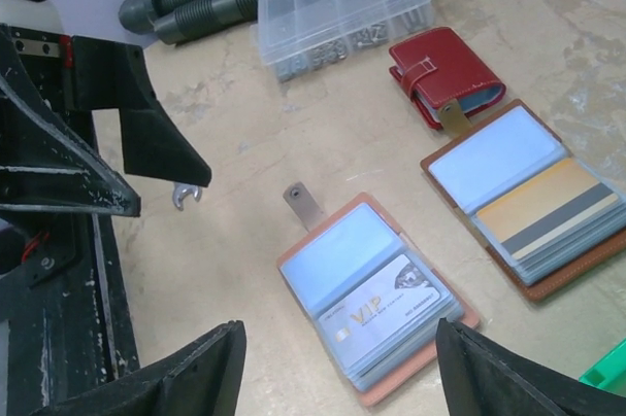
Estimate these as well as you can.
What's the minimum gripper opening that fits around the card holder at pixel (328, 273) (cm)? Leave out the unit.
10.1
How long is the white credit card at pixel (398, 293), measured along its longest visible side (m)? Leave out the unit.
0.090
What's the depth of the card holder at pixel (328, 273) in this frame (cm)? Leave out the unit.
37.6
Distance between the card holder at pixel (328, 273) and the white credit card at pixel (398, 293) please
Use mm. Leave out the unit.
68
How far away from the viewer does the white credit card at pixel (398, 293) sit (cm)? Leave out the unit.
33.6
